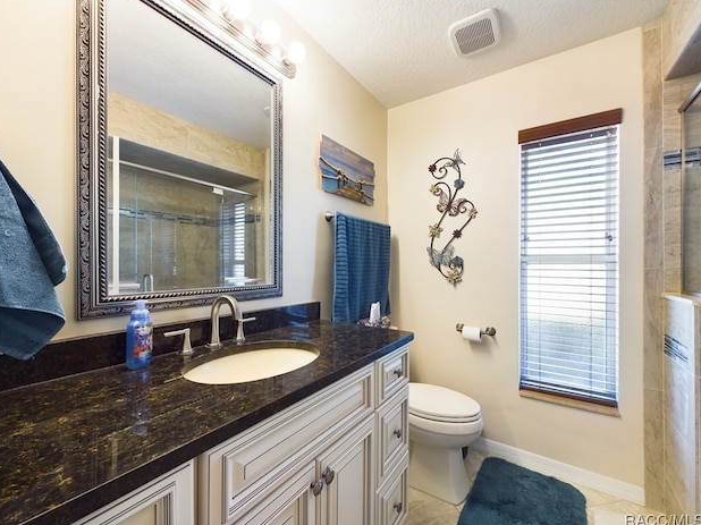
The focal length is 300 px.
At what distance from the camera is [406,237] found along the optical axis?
2.14m

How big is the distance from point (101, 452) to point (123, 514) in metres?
0.10

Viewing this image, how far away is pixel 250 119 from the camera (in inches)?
50.5

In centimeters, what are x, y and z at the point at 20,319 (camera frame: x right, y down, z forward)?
(-61, 11, 57)

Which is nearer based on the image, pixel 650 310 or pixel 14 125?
pixel 14 125

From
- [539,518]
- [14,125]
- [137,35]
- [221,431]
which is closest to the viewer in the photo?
[221,431]

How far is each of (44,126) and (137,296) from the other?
488mm

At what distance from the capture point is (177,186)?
1.04 meters

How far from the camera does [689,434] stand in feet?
3.75

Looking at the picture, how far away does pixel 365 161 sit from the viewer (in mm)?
1966

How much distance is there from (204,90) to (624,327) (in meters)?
2.19

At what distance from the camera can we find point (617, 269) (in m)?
1.51

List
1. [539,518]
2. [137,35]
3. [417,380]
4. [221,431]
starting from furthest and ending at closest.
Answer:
[417,380] → [539,518] → [137,35] → [221,431]

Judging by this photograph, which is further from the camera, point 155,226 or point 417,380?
point 417,380

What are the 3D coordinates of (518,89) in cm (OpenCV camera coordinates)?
(100, -102, 176)

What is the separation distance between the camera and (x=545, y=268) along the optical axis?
1.69m

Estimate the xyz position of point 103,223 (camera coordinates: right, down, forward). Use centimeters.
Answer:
(-69, -11, 85)

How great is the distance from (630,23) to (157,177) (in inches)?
87.5

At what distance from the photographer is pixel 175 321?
1.01 meters

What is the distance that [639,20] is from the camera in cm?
143

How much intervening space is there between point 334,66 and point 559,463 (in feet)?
8.40

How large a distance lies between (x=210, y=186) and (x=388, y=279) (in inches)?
50.4

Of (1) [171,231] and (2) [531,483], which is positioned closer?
(1) [171,231]
